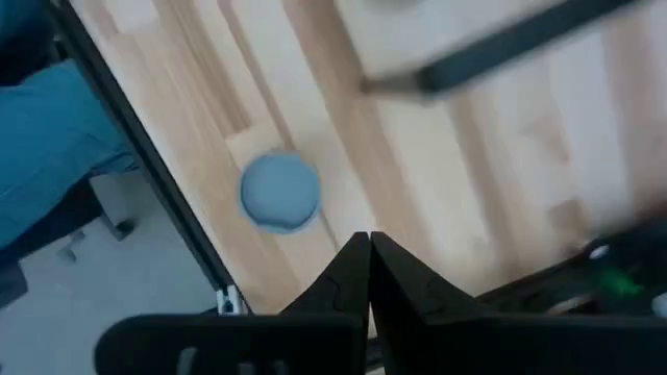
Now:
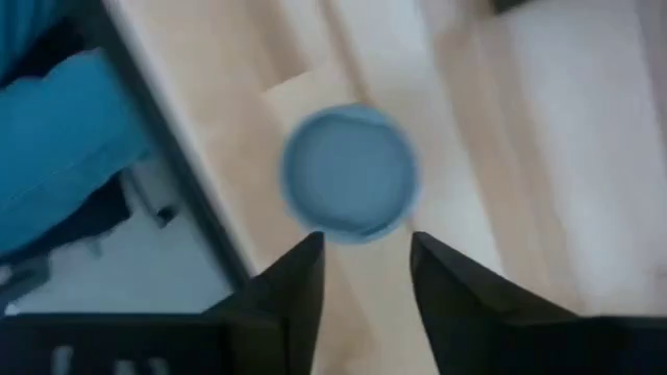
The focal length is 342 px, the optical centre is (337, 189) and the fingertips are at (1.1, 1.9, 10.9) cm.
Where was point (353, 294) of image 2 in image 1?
[290, 267]
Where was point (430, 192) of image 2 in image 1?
[332, 199]
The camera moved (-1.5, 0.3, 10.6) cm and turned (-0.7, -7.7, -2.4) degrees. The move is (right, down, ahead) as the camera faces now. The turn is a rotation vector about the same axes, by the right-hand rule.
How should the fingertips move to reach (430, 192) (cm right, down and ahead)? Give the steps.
Match in image 1: (332, 199)
Lens distortion: small
Corrected for the turn = (332, 199) rotated by (0.7, 7.7, 2.4) degrees = (378, 196)
Disparity in x = 378 - 430 = -52 px
Pixels from centre = 378 - 337 = 41 px
Depth = (focal length * move right - pixels from centre * move ahead) / disparity = (342 * (-1.5) - 41 * 10.6) / (-52) = (-513 - 434.6) / (-52) = -947.6 / (-52) = 18.2 cm
Right of the camera = (x - centre x) * depth / focal length = (430 - 337) * 18.2 / 342 = 4.9 cm
Down from the camera = (y - centre y) * depth / focal length = (192 - 189) * 18.2 / 342 = 0.2 cm
From the fingertips = (right, down, depth) - fingertips = (4.9, 0.2, 18.2) - (1.1, 1.9, 10.9) = (3.8, -1.7, 7.3) cm
Would closing now pinch that exact spot? no
